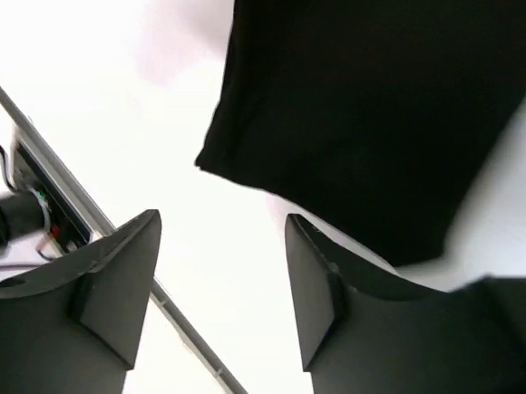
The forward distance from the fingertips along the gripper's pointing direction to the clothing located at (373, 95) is 2.5 inches.
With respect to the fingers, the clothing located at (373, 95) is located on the right.
